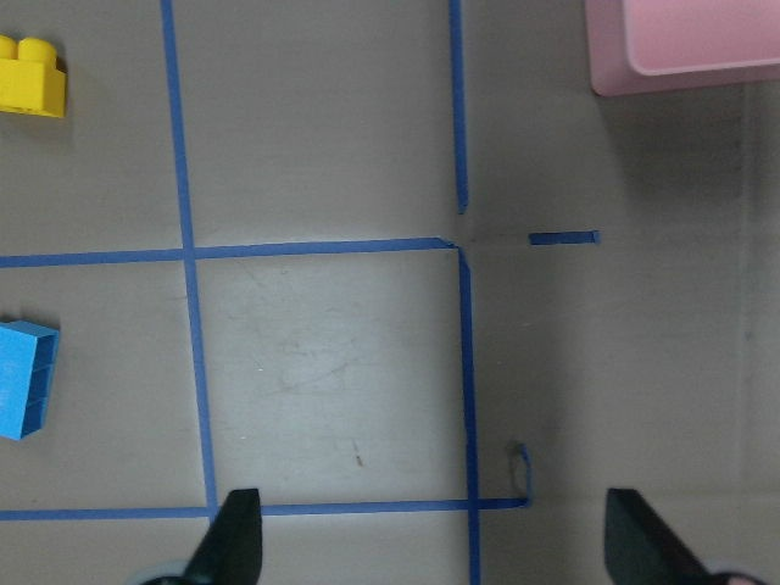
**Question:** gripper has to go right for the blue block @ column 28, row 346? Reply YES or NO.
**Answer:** NO.

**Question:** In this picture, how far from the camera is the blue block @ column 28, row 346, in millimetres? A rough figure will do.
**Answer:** 466 millimetres.

